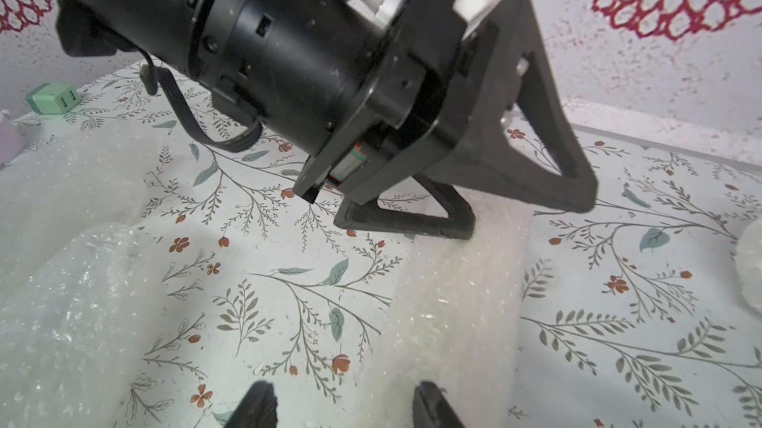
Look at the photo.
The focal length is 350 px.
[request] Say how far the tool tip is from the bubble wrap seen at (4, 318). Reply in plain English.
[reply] From the end effector fingertips to the bubble wrap seen at (4, 318) it is 18.8 centimeters.
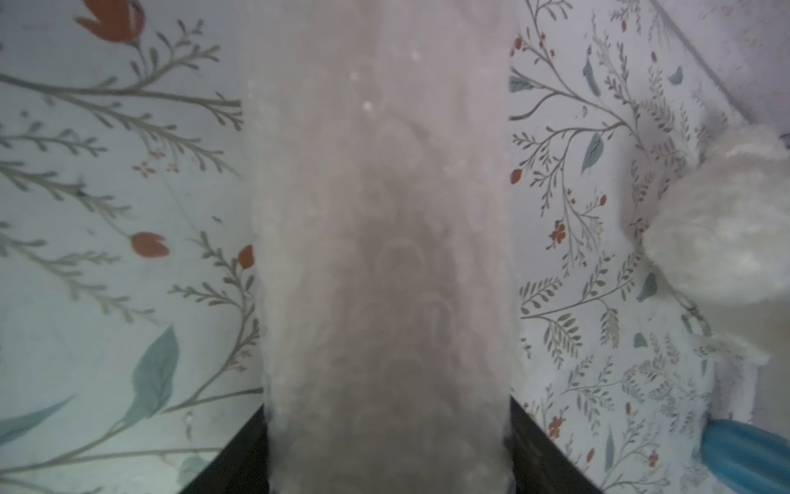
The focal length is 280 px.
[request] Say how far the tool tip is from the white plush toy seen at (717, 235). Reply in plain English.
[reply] From the end effector fingertips to the white plush toy seen at (717, 235) it is 19.1 centimeters.
